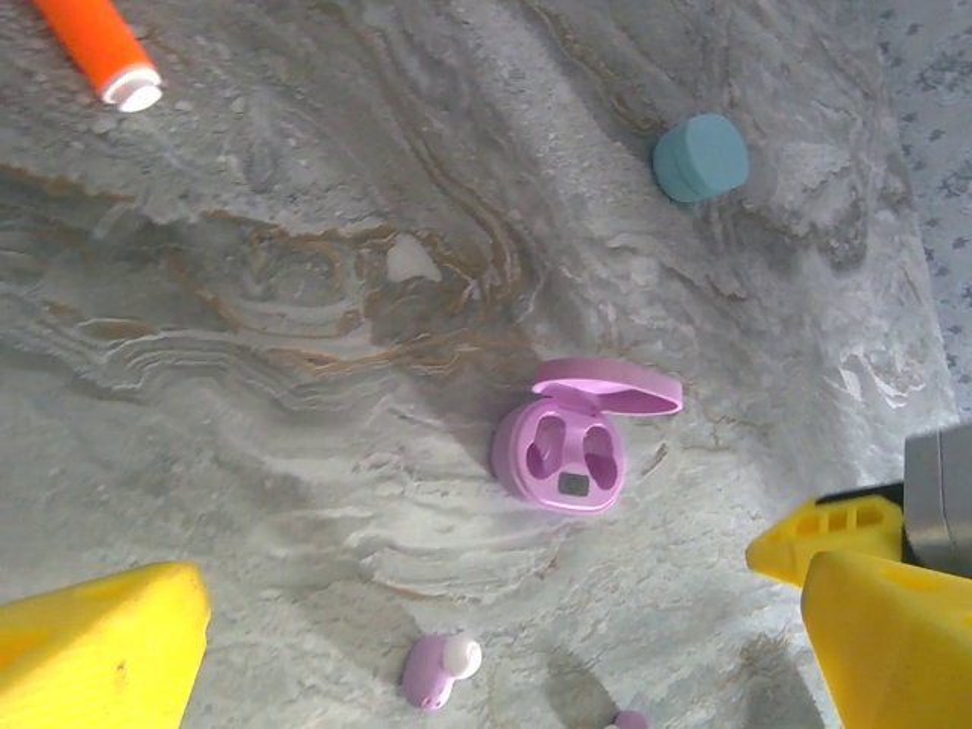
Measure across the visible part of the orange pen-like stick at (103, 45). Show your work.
Physical size: about 1.6 cm
Opposite edges: (78, 63), (129, 27)
Apparent size = sqrt((129 - 78)^2 + (63 - 27)^2) = 62 px
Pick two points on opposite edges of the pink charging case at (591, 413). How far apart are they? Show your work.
Physical size: about 5.9 cm
Opposite edges: (531, 504), (626, 363)
Apparent size = sqrt((626 - 531)^2 + (504 - 363)^2) = 170 px
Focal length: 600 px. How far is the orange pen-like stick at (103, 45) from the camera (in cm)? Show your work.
Depth = focal length * physical size / apparent size = 600 * 1.6 / 62 = 15.5 cm
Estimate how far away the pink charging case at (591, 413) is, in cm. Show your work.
Depth = focal length * physical size / apparent size = 600 * 5.9 / 170 = 20.8 cm
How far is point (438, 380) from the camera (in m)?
0.213
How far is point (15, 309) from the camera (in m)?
0.142
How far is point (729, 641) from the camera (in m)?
0.295
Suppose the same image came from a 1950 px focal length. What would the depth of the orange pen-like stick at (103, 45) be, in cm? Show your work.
Depth = focal length * physical size / apparent size = 1950 * 1.6 / 62 = 50.3 cm
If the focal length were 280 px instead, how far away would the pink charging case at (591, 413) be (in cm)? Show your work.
Depth = focal length * physical size / apparent size = 280 * 5.9 / 170 = 9.7 cm
